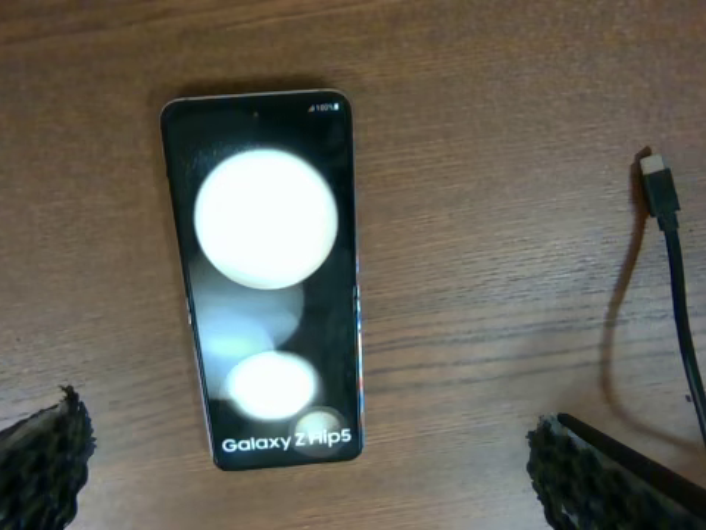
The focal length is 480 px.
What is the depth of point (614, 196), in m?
0.204
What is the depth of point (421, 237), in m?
0.203
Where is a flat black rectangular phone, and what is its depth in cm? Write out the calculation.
Pixel: (262, 280)
Opposite edges: (254, 95), (278, 465)
Size in the image = sqrt((278 - 254)**2 + (465 - 95)**2) = 371 px
Physical size ~ 16.5 cm
Distance = focal length * physical size / size in the image = 480 * 16.5 / 371 = 21.3 cm
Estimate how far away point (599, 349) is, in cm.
22.4
